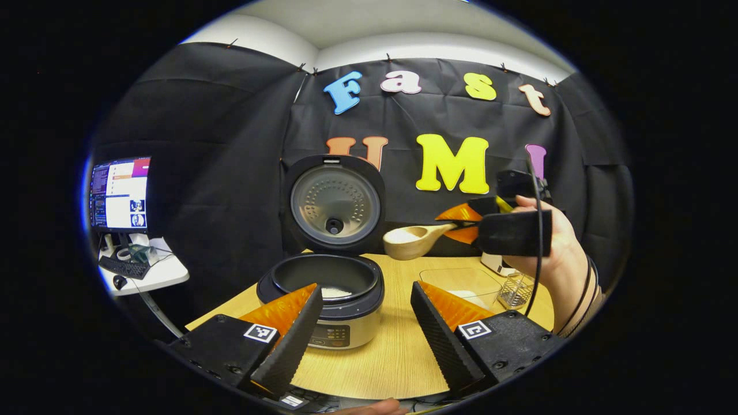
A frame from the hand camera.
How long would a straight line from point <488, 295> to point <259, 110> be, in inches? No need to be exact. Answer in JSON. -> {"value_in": 48}
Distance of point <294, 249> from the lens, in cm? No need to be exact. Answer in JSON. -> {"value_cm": 89}
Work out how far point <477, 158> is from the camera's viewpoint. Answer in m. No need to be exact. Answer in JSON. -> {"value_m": 0.66}
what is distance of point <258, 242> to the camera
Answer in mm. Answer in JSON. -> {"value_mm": 817}
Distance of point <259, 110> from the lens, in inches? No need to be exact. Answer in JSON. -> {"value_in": 28}
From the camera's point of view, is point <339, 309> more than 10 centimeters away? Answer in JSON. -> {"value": true}
